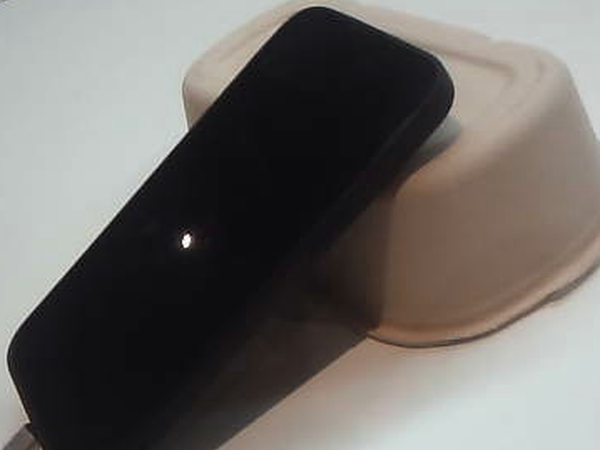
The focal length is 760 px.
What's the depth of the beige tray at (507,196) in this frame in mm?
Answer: Maybe 227 mm.
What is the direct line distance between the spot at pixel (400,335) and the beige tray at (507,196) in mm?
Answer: About 55 mm, straight-line.
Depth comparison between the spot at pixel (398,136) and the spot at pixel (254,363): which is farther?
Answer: That would be the spot at pixel (254,363).
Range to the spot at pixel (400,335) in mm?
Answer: That's 243 mm.
